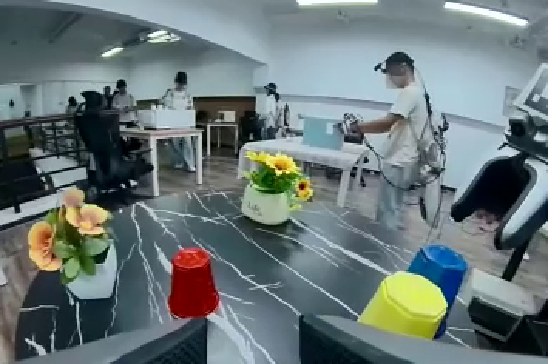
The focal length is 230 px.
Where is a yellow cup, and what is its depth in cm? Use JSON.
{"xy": [408, 303], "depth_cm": 13.0}
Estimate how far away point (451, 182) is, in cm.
375.6
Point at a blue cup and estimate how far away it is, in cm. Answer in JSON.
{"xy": [439, 264], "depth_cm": 17.2}
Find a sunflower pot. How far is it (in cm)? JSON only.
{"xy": [267, 208], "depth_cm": 56.2}
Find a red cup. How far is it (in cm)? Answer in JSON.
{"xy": [195, 296], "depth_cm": 28.7}
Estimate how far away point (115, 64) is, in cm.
500.1
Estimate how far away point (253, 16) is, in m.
3.968
